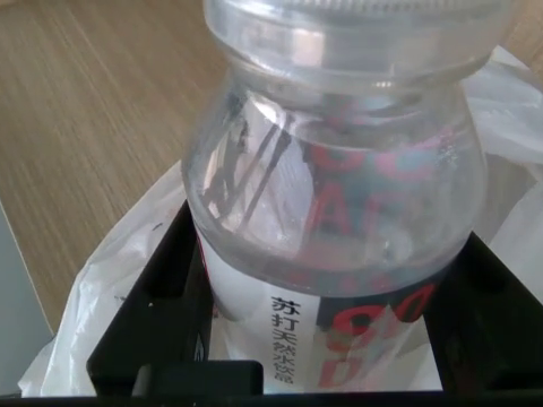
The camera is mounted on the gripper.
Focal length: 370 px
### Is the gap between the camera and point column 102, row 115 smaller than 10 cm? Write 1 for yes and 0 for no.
0

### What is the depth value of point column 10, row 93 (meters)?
0.316 m

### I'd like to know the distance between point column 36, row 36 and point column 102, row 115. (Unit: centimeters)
13.6 cm

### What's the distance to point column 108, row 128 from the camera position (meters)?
0.292 m

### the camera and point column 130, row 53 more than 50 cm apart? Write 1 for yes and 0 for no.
0

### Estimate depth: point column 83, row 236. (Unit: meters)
0.243 m

